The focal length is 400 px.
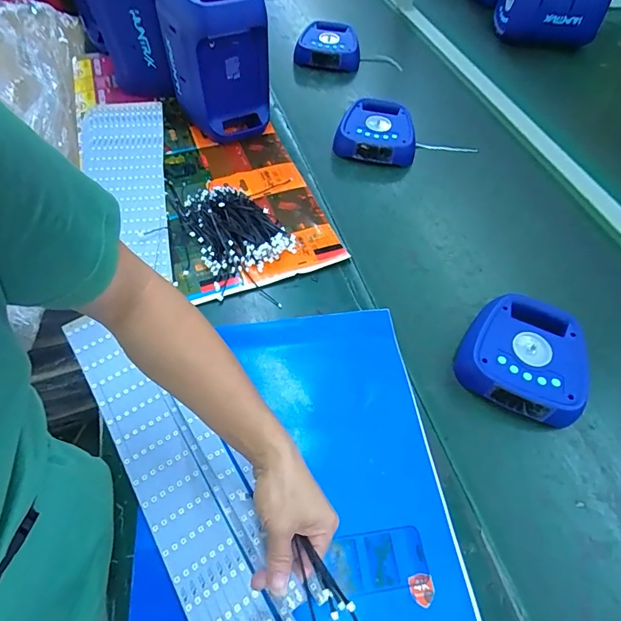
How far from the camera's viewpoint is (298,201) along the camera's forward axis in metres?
0.716

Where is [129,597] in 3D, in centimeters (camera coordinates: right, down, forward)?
(-18.1, 28.7, 40.0)

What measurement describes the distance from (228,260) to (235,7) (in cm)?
37.7

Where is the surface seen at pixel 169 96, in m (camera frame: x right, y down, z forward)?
(-0.283, -0.431, 0.816)

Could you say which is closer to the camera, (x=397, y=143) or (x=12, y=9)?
(x=397, y=143)

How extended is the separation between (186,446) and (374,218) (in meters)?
0.492

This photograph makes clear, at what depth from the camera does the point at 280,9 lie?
1028 millimetres

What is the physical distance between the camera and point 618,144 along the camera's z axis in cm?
104.4

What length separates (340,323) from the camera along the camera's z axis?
574 mm

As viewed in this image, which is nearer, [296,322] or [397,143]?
[296,322]

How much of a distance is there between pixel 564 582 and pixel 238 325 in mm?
483

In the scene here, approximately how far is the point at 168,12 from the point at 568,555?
0.902 metres

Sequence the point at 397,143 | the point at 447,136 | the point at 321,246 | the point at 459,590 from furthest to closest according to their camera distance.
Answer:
the point at 447,136
the point at 397,143
the point at 321,246
the point at 459,590

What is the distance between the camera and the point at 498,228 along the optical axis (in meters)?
0.691

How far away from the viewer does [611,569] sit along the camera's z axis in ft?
1.425

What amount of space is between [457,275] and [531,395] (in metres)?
0.227

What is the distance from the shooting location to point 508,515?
46.0 centimetres

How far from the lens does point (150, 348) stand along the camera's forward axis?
37.3cm

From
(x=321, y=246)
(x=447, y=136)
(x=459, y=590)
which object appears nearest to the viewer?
(x=459, y=590)

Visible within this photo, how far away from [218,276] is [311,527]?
385 millimetres

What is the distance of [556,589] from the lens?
0.421 m

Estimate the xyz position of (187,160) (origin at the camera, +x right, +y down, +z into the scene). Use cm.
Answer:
(-22.9, -28.0, 75.7)

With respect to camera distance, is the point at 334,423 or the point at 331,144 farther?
the point at 331,144
